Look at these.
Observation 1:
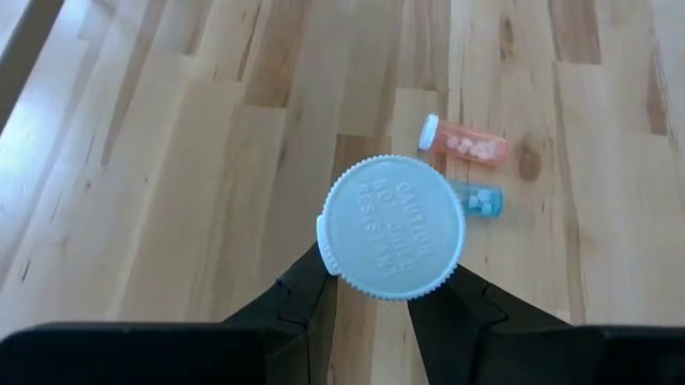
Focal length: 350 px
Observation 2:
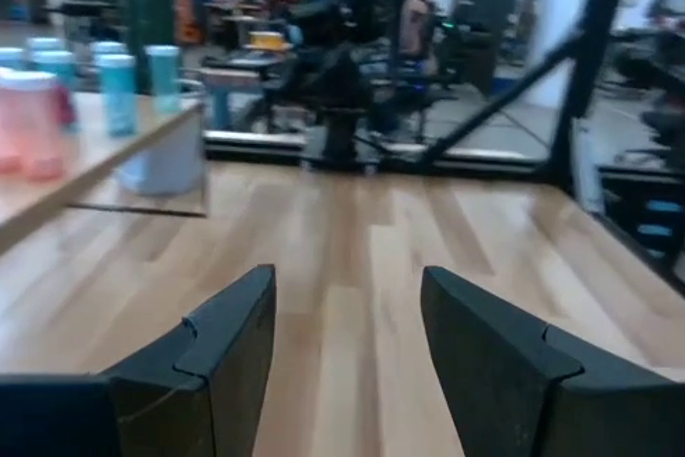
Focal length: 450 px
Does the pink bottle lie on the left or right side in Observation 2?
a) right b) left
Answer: b
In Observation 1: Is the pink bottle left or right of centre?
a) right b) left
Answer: a
